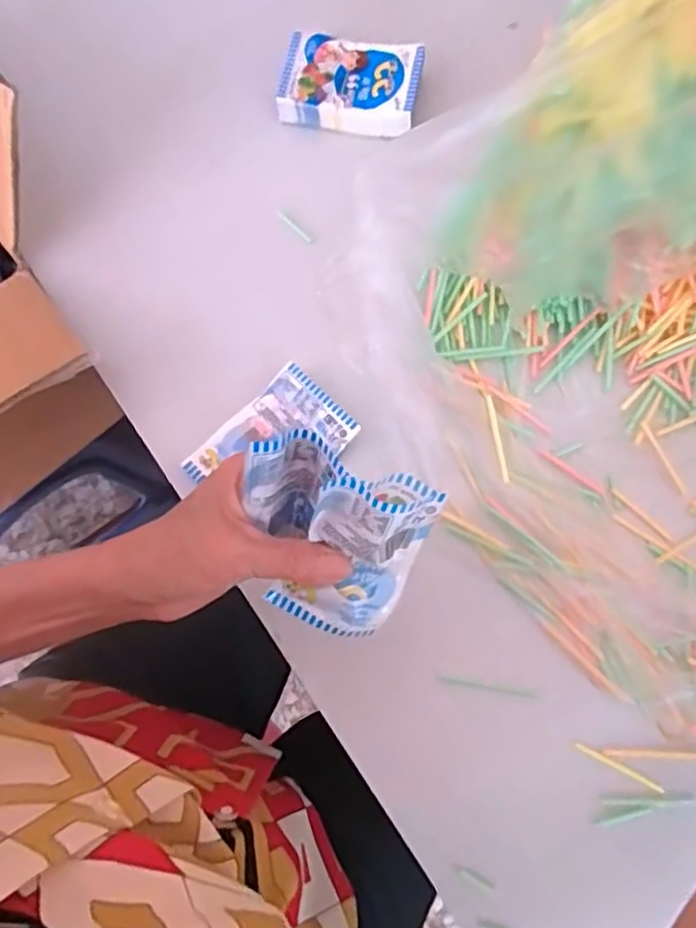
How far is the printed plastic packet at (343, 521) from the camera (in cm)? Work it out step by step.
Opposite edges: (248, 449), (427, 536)
Real size ≈ 9.8 cm
Apparent size = sqrt((427 - 248)^2 + (536 - 449)^2) = 199 px
Focal length ≈ 650 px
Depth = focal length * real size / apparent size = 650 * 9.8 / 199 = 32.0 cm
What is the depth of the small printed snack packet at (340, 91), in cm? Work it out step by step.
Opposite edges: (279, 77), (417, 94)
Real size ≈ 10.8 cm
Apparent size = sqrt((417 - 279)^2 + (94 - 77)^2) = 139 px
Depth = focal length * real size / apparent size = 650 * 10.8 / 139 = 50.5 cm
